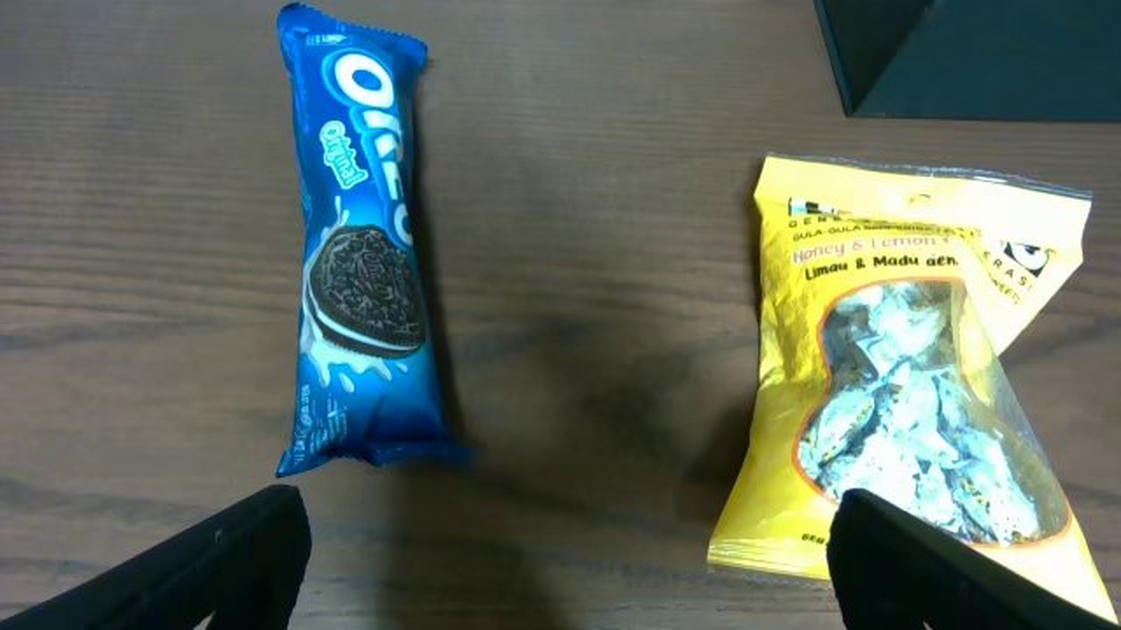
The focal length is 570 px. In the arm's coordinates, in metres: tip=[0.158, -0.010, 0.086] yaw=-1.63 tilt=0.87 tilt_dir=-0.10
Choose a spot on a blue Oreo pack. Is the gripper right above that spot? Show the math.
Blue Oreo pack: pixel (368, 387)
Where the gripper would land: (546, 539)
Gap right in the image ≈ -0.052 m
Gap up in the image ≈ 0.038 m
Image right, in the arm's axes = (cos(yaw), sin(yaw)) = (cos(-1.63), sin(-1.63)) = (-0.059, -0.998)
Image up, in the arm's axes = (-sin(yaw), cos(yaw)) = (0.998, -0.059)
Move = gap right × image right + gap up × image up = -0.052 × (-0.059, -0.998) + 0.038 × (0.998, -0.059) = (0.041, 0.050) m
New position = tip + move = (0.158, -0.010) + (0.041, 0.050) = (0.199, 0.040) m
Length of the move = √(0.041² + 0.050²) = 0.065 m
Lined up (within 0.02 m)? 0.065 ≥ 0.02, so no
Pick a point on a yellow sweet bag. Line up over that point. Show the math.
Yellow sweet bag: pixel (920, 256)
Where the gripper would land: (546, 539)
Gap right in the image ≈ 0.116 m
Gap up in the image ≈ 0.082 m
Image right, in the arm's axes = (cos(yaw), sin(yaw)) = (cos(-1.63), sin(-1.63)) = (-0.059, -0.998)
Image up, in the arm's axes = (-sin(yaw), cos(yaw)) = (0.998, -0.059)
Move = gap right × image right + gap up × image up = 0.116 × (-0.059, -0.998) + 0.082 × (0.998, -0.059) = (0.075, -0.121) m
New position = tip + move = (0.158, -0.010) + (0.075, -0.121) = (0.233, -0.131) m
Length of the move = √(0.075² + (-0.121)²) = 0.142 m
Lined up already (within 0.02 m)? 0.142 ≥ 0.02, so no
